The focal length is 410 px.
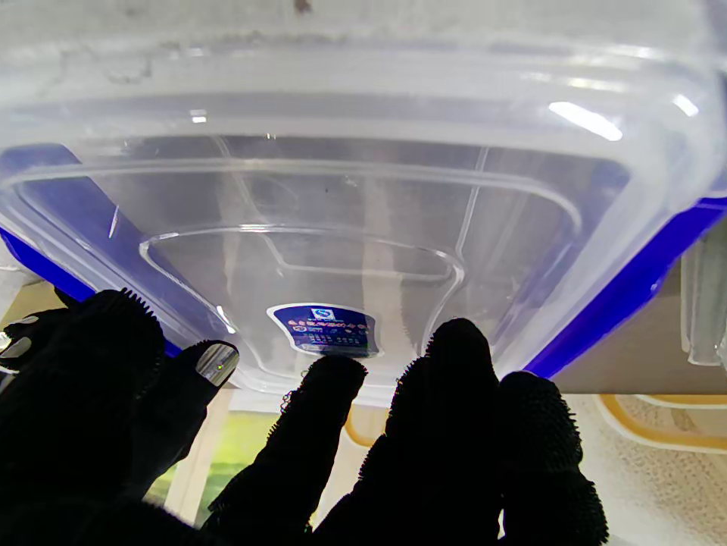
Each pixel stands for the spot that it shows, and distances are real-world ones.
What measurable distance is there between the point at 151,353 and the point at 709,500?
45.3cm

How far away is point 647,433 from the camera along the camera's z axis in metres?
0.388

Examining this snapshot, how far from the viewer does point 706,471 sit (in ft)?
1.168

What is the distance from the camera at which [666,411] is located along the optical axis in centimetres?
38.8

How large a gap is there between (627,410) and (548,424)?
39.1cm

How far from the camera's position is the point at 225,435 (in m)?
0.600

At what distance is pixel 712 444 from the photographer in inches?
14.32

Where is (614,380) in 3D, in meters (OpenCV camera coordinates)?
(0.221, 0.095, 0.375)

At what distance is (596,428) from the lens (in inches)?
16.06

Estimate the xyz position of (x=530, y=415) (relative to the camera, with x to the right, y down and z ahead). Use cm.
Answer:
(3.5, 3.0, 8.9)

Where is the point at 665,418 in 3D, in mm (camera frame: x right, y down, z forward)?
(274, 133, 386)

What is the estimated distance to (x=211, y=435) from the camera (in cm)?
61.2

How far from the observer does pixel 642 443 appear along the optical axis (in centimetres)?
38.6

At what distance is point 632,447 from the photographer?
0.388 metres
